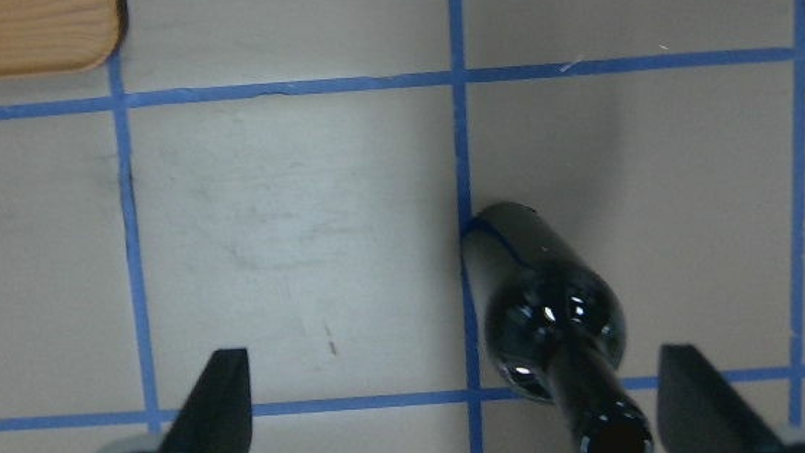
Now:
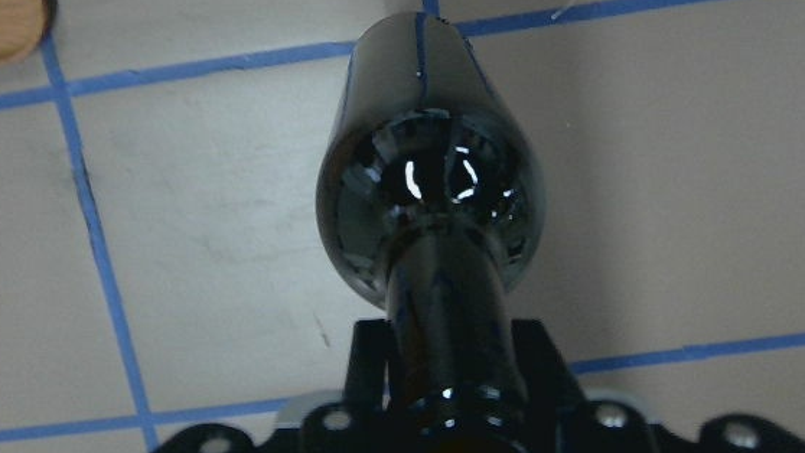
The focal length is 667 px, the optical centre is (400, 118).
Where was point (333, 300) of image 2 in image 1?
[344, 312]
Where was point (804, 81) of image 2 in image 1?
[776, 143]
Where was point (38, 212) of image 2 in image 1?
[82, 211]
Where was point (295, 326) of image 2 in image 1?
[307, 337]
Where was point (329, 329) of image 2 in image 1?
[337, 338]
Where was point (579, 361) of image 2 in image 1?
hidden
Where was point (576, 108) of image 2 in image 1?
[577, 152]
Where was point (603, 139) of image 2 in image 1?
[600, 181]
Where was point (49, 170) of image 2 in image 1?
[99, 173]
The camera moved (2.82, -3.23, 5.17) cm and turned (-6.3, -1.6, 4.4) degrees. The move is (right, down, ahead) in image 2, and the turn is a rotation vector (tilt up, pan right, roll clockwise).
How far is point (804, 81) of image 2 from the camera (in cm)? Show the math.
Same point in image 1: (776, 143)
Lens distortion: small
With the camera's turn undone = (776, 143) rotated by (6.3, 1.6, -4.4) degrees = (801, 39)
Parallax in y = 39 - 81 = -42 px
Pixels from centre = 39 - 118 = -79 px
Depth = (focal length × move down - pixels from centre × move ahead) / parallax = (667 × (-3.23) - (-79) × 5.17) / (-42) = (-2154.41 - (-408.43)) / (-42) = -1745.98 / (-42) = 41.6 cm
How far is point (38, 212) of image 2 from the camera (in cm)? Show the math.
Same point in image 1: (82, 211)
Lens distortion: small
With the camera's turn undone = (82, 211) rotated by (6.3, 1.6, -4.4) degrees = (113, 159)
Parallax in x = 113 - 38 = 75 px
Pixels from centre = 113 - 400 = -287 px
Depth = (focal length × move right - pixels from centre × move ahead) / parallax = (667 × 2.82 - (-287) × 5.17) / 75 = (1880.94 - (-1483.79)) / 75 = 3364.73 / 75 = 44.9 cm
